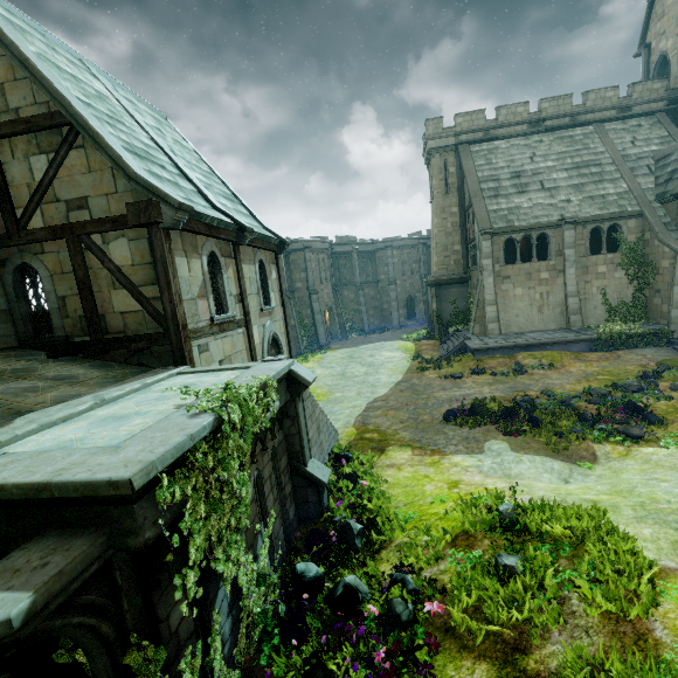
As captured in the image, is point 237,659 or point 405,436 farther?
point 405,436

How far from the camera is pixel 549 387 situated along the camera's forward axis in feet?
52.4

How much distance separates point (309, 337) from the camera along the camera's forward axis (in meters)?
36.8

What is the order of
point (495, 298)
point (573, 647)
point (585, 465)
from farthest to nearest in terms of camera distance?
point (495, 298)
point (585, 465)
point (573, 647)

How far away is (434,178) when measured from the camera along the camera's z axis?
29.2 meters

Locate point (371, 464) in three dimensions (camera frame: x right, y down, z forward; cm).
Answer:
(94, 366, 1070)

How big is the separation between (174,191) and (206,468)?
8547 mm

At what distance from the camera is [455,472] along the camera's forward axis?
9961 mm

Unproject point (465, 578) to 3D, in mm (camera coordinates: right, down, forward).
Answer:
(1883, 3549, 5344)

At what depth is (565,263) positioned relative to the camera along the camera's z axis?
75.3ft

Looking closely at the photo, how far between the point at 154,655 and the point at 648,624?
17.9 ft

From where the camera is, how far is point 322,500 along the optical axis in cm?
868

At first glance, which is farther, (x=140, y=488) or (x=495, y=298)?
(x=495, y=298)

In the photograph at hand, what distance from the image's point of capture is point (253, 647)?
581cm

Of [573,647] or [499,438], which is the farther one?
[499,438]

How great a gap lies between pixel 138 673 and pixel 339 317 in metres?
36.8

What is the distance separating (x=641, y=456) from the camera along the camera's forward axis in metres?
9.47

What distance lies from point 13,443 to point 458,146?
31.1 m

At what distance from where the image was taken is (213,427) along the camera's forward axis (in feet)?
16.1

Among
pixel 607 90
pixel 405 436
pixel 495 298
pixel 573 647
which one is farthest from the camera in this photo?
pixel 607 90

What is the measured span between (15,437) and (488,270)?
23.9 metres

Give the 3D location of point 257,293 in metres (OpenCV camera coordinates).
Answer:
(-3.09, -1.70, 14.51)

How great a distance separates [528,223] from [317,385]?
54.1 feet
